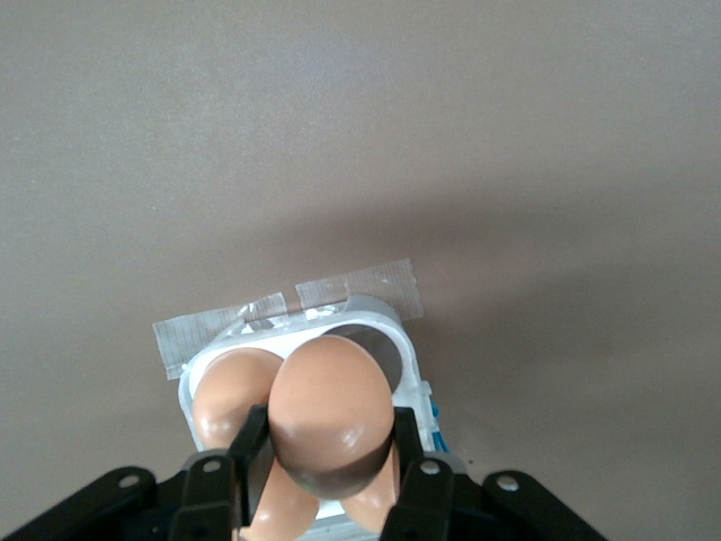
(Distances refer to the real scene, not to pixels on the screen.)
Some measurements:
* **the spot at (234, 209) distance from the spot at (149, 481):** 12.3 centimeters
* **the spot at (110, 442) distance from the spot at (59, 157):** 14.3 centimeters
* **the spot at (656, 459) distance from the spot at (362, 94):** 24.3 centimeters
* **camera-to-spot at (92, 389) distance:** 21.8 centimeters
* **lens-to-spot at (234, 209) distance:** 20.0 centimeters
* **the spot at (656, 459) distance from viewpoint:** 23.3 centimeters
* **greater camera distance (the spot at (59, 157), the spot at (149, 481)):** the spot at (59, 157)
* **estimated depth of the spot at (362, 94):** 19.1 centimeters
